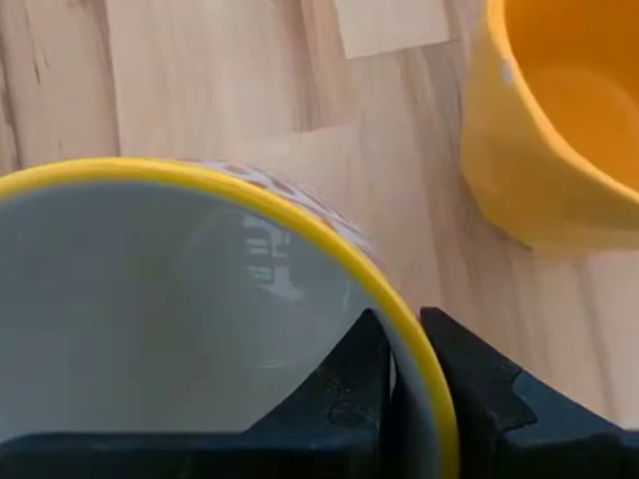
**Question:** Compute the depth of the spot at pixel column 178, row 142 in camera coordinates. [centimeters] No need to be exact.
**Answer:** 20 centimeters

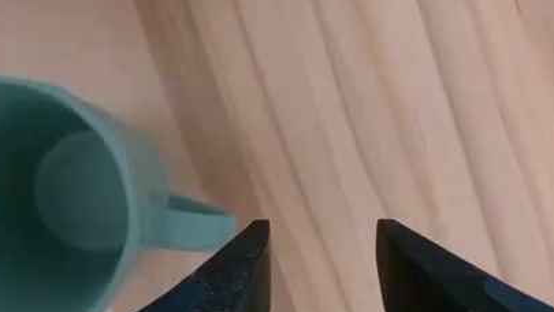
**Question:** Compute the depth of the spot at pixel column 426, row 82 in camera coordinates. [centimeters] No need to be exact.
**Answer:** 24 centimeters

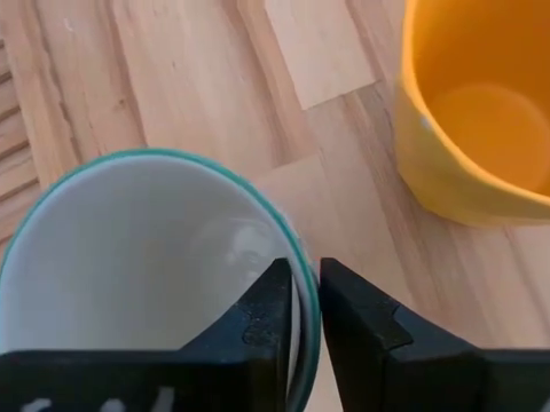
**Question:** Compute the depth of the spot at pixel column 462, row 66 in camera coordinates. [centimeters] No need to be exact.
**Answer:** 16 centimeters

